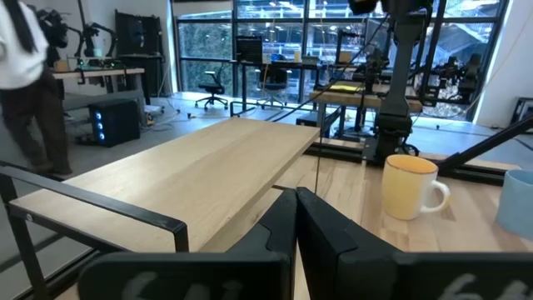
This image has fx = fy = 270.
> What's the approach distance from the fingertips to the orange mug, in millimeters? Leave out the unit.
320
> How should I move, left or right, to get my gripper in line with the orange mug?
right
